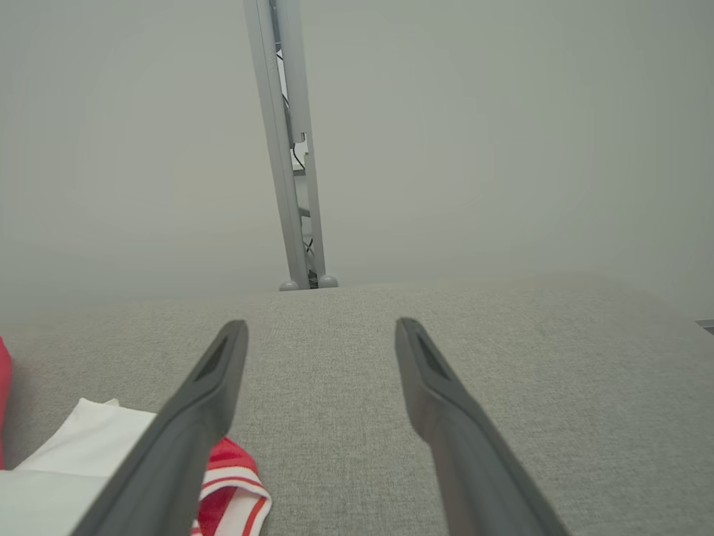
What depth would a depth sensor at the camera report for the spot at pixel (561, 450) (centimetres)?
20.4 cm
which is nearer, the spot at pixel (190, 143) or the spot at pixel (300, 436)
the spot at pixel (300, 436)
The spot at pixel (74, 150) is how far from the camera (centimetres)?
57.2 cm
